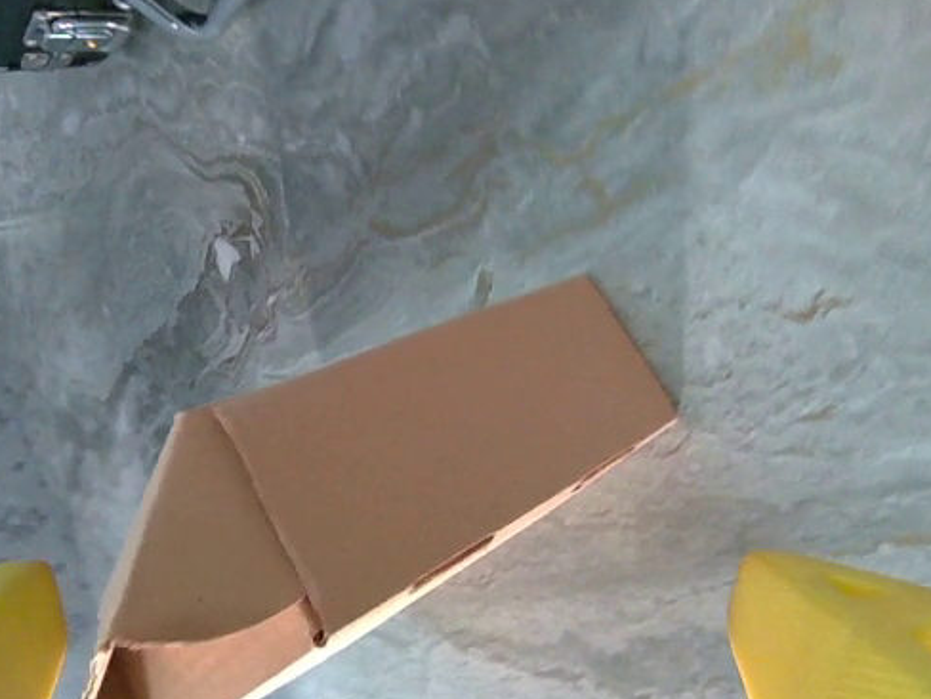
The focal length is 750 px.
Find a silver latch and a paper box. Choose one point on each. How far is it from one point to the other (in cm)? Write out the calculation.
Silver latch: at (58, 39), depth ~ 29.7 cm
Paper box: at (313, 501), depth ~ 12.2 cm
Gap across the image ~ 18.5 cm
Depth gap = 29.7 - 12.2 = 17.5 cm
Distance = sqrt(gap across the image**2 + depth gap**2) = sqrt(18.5**2 + 17.5**2) = 25.5 cm
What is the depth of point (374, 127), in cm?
22.8
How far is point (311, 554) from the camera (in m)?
0.117
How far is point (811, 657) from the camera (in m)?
0.078
